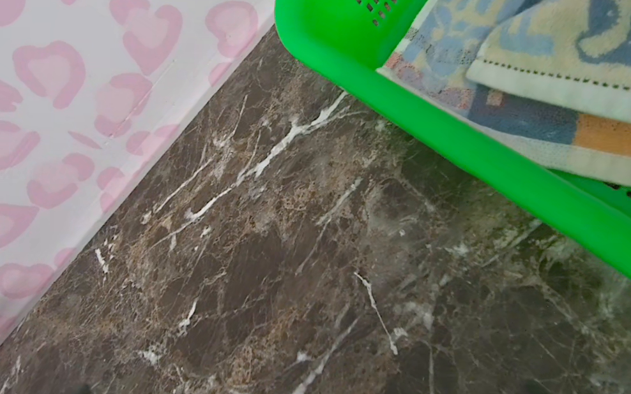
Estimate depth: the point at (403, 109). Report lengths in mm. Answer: About 199 mm
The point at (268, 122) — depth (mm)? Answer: About 391 mm
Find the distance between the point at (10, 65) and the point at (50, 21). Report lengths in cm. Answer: About 5.3 cm
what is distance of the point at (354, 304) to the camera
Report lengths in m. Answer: About 0.292 m
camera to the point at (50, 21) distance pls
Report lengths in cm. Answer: About 36.3 cm
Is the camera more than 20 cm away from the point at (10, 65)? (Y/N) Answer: Y
